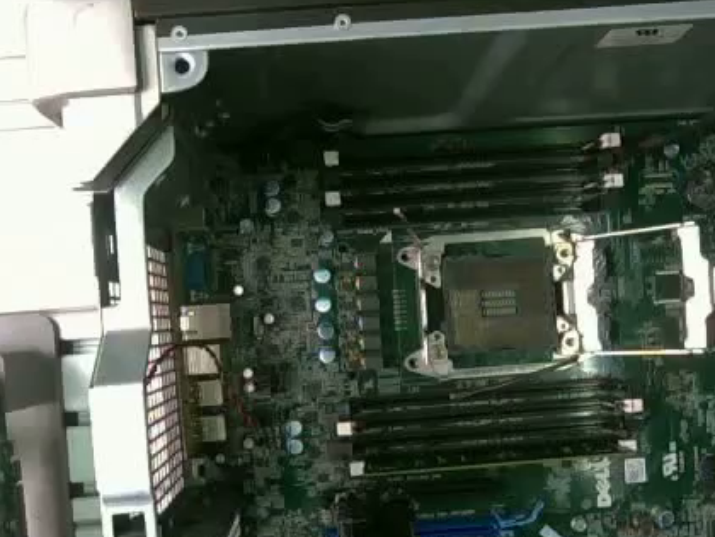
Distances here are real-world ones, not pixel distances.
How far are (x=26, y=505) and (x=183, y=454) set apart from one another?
0.12 meters

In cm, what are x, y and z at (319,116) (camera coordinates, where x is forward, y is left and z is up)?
(32.5, 1.8, 7.1)

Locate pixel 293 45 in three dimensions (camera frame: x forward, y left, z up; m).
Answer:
(0.210, 0.020, 0.068)

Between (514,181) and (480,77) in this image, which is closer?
(480,77)

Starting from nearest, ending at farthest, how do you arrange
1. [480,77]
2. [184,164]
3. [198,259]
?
[184,164] → [480,77] → [198,259]

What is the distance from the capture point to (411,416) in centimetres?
34.7

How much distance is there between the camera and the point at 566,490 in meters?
0.35

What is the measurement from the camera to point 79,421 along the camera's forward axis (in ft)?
1.19

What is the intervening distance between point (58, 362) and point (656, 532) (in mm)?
338

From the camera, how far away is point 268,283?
35.1 centimetres

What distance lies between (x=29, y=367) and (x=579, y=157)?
31.5cm

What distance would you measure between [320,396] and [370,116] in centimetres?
14.4

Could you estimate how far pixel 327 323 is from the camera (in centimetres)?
34.9

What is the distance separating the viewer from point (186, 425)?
31.4 centimetres

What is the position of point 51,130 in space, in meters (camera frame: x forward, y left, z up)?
(0.371, 0.169, 0.076)

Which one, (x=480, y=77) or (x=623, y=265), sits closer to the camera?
(x=480, y=77)

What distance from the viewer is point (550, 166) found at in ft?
1.18

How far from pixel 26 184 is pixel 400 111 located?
0.687ft

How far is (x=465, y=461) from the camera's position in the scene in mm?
345

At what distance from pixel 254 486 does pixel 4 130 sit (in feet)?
0.78

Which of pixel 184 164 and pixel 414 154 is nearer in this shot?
pixel 184 164

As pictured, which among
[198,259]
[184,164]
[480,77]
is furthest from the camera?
[198,259]

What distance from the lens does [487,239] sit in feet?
1.17
